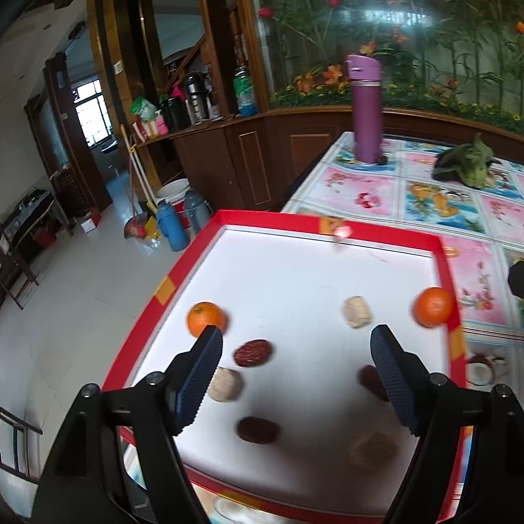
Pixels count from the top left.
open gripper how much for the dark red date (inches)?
0.7 inches.
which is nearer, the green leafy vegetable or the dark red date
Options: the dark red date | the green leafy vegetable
the dark red date
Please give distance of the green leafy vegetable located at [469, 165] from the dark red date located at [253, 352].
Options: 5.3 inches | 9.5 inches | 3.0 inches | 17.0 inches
17.0 inches
